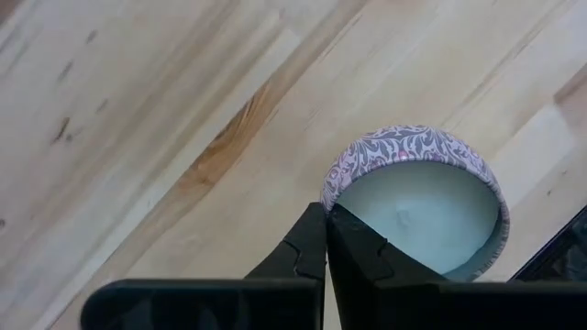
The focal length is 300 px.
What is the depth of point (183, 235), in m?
0.155
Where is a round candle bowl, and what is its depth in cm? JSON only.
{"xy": [408, 179], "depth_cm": 10.5}
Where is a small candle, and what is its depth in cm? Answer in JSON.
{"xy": [426, 204], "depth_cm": 10.9}
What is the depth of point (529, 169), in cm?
19.4
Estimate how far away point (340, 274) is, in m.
0.078
